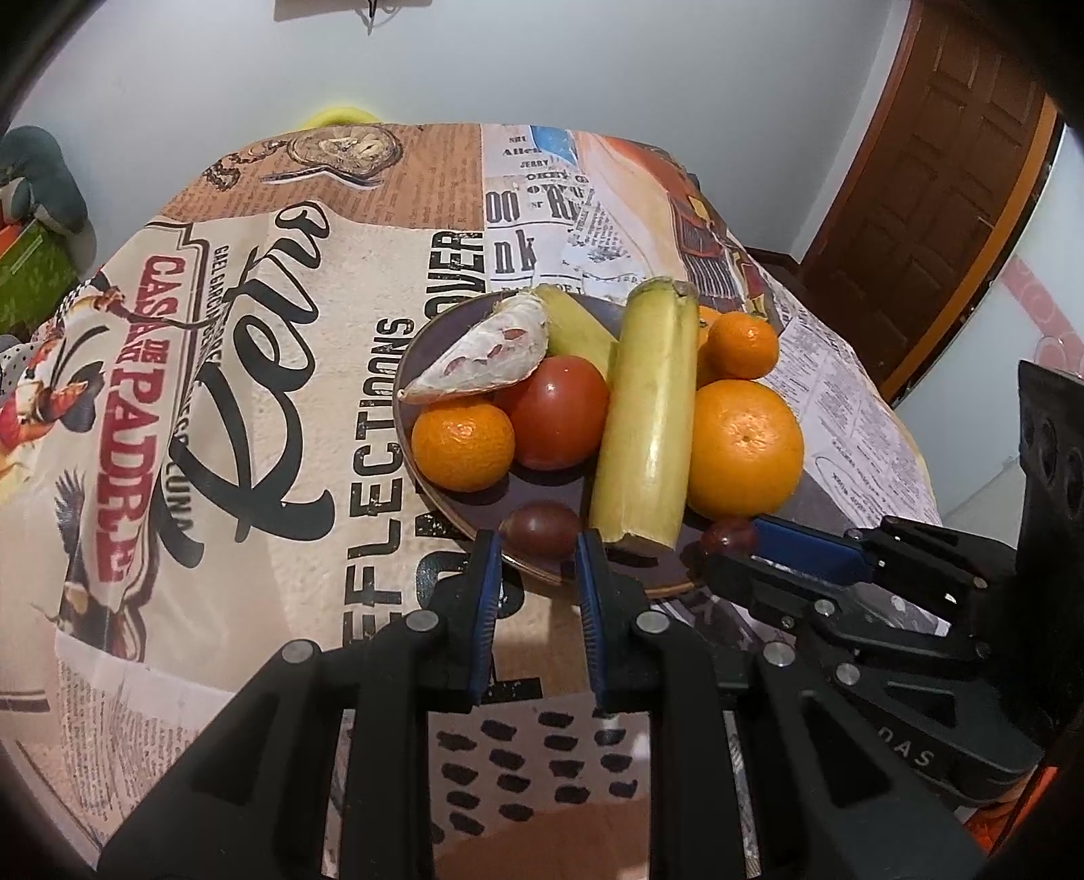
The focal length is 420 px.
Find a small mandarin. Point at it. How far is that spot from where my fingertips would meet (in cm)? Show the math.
Where the fingertips would meet: pixel (542, 544), depth ≈ 13.1 cm
Small mandarin: pixel (463, 443), depth ≈ 13.6 cm
Ahead = object depth - fingertip depth = 13.6 - 13.1 = 0.5 cm
Right of the fingertips ≈ -2.6 cm
Down from the fingertips ≈ -3.3 cm
Straight-line distance = √(ahead² + right² + down²) = √(0.5² + (-2.6)² + (-3.3)²) = 4.2 cm
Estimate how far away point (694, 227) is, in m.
0.367
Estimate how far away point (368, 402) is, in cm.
18.8
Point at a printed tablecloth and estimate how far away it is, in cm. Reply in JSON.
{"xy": [272, 405], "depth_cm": 17.7}
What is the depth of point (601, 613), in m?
0.082
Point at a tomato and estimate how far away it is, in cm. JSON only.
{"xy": [559, 412], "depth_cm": 15.5}
